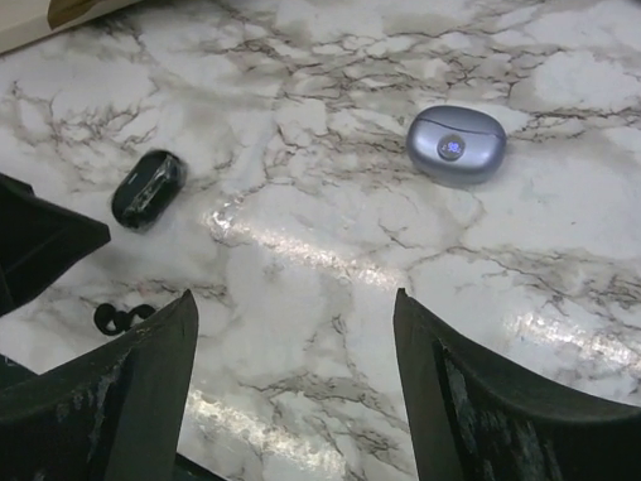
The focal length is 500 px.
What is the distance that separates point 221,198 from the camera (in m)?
0.376

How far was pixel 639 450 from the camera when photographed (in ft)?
0.144

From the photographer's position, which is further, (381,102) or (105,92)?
(105,92)

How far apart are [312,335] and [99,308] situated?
6.50 inches

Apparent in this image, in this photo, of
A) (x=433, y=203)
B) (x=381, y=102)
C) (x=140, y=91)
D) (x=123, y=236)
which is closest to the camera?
(x=433, y=203)

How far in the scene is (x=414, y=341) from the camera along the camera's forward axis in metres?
0.124

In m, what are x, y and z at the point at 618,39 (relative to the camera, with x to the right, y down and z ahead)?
(0.200, -0.135, 0.333)

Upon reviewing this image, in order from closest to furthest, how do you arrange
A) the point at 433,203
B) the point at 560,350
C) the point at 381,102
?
the point at 560,350 < the point at 433,203 < the point at 381,102

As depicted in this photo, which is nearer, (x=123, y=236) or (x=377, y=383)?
(x=377, y=383)

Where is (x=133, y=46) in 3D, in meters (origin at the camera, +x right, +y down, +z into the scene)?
(-0.166, -0.172, 0.435)

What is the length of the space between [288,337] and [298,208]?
92mm

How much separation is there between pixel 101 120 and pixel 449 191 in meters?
0.298

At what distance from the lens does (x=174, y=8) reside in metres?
0.434

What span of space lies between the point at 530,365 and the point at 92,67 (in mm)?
428

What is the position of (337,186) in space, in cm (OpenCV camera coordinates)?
(1.2, -3.9, 35.5)

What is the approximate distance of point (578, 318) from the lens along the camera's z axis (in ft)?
0.975

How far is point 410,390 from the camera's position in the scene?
0.423 feet

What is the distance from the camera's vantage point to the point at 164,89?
0.414 meters

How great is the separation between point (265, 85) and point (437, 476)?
342mm

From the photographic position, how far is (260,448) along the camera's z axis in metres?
0.323

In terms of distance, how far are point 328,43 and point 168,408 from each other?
33.3 cm

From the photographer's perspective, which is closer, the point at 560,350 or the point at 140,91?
the point at 560,350

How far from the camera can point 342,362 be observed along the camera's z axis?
12.76 inches
